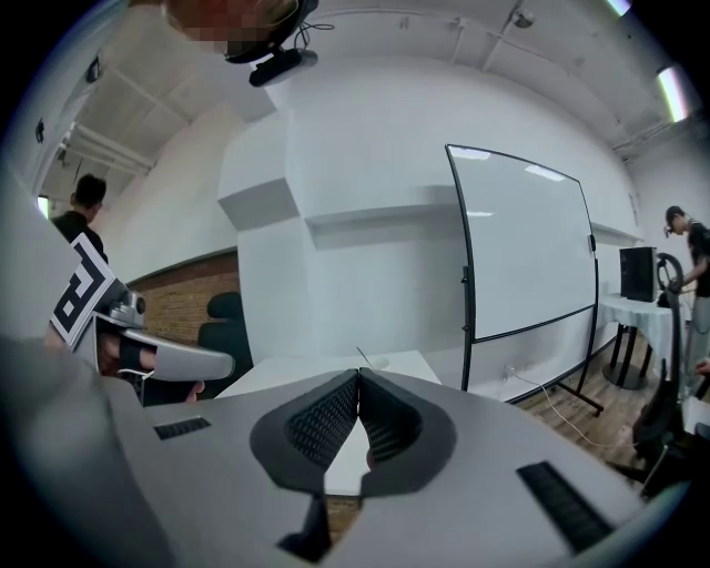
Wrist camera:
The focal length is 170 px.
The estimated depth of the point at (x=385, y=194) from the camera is 78 cm.
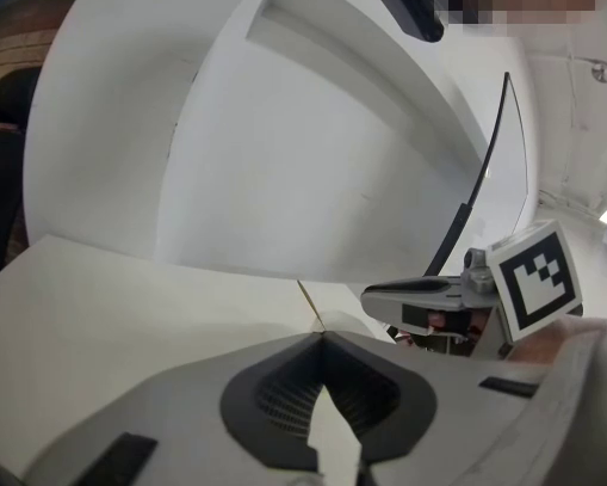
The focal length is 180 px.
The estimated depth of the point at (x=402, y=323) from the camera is 15 cm.
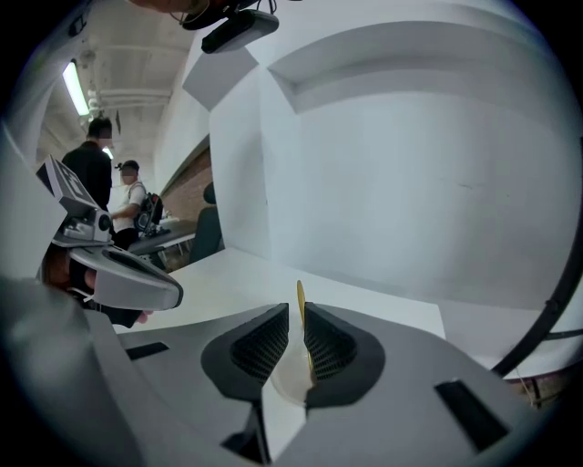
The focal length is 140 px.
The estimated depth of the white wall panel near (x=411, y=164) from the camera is 30 cm.
